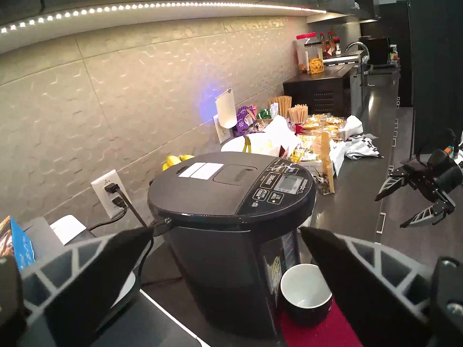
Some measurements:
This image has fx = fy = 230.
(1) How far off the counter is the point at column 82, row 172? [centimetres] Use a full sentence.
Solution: Relative to the counter, the height of the point at column 82, row 172 is 33.4 cm.
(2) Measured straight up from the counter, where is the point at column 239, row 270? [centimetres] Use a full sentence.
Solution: Relative to the counter, the height of the point at column 239, row 270 is 22.1 cm.
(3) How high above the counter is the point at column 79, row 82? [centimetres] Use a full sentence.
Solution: Relative to the counter, the height of the point at column 79, row 82 is 54.1 cm.
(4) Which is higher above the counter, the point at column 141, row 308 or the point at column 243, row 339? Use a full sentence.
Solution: Of the point at column 141, row 308 and the point at column 243, row 339, the point at column 141, row 308 is higher.
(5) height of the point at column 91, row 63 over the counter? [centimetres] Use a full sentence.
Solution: Relative to the counter, the height of the point at column 91, row 63 is 57.8 cm.
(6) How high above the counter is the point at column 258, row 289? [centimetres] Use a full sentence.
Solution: Relative to the counter, the height of the point at column 258, row 289 is 17.3 cm.
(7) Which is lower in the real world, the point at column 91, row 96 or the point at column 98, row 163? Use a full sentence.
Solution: The one that's lower is the point at column 98, row 163.
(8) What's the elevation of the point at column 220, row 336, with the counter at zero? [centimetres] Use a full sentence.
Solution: Relative to the counter, the height of the point at column 220, row 336 is 0.0 cm.
